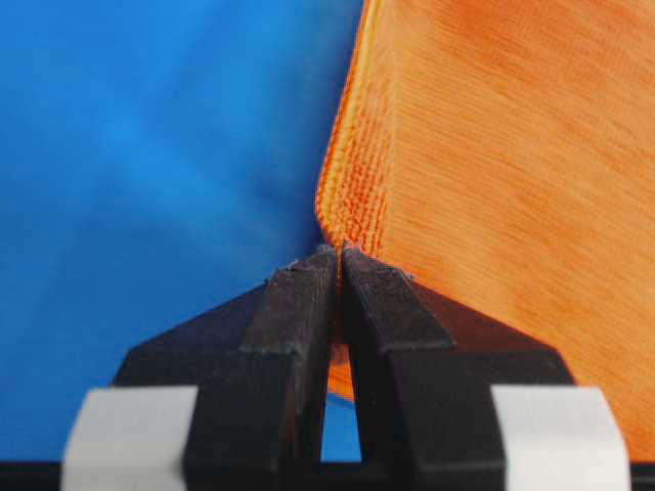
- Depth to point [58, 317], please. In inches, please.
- 7.8 in
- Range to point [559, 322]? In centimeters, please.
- 19.8 cm
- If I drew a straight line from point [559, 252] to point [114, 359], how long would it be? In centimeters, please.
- 14.1 cm
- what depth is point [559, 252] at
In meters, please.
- 0.203 m
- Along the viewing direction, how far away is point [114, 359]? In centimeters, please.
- 19.6 cm
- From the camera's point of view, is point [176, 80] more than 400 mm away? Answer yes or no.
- No
